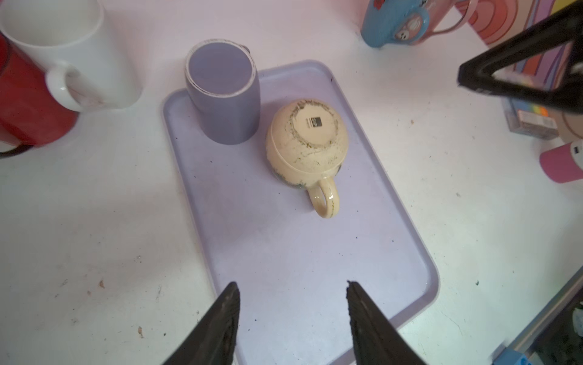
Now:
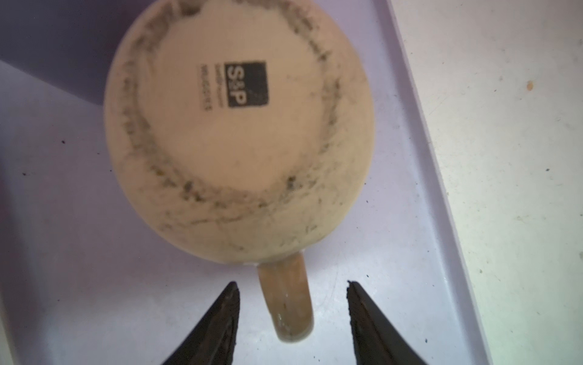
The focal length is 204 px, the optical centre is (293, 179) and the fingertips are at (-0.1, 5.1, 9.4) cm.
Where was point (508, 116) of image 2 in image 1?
[405, 135]
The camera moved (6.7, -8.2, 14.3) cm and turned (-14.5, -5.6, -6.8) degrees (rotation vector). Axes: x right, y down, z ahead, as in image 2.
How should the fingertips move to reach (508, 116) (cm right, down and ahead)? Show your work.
Match in image 1: (405, 135)
Lens distortion: small
Without the rotation = (405, 135) rotated by (14.5, 5.6, 6.8) degrees = (453, 89)
Shift in x = 453 - 508 = -55 px
Pixels from centre = 453 - 293 = 160 px
Depth = (focal length * move right - pixels from centre * move ahead) / shift = (204 * 6.7 - 160 * 14.3) / (-55) = (1366.8 - 2288) / (-55) = -921.2 / (-55) = 16.7 cm
Right of the camera ≈ 17.6 cm
Down from the camera ≈ -4.8 cm
Offset = (right, down, depth) - fingertips = (17.6, -4.8, 16.7) - (-0.1, 5.1, 9.4) = (17.7, -9.9, 7.3) cm
Is that point where the fingertips would close? no
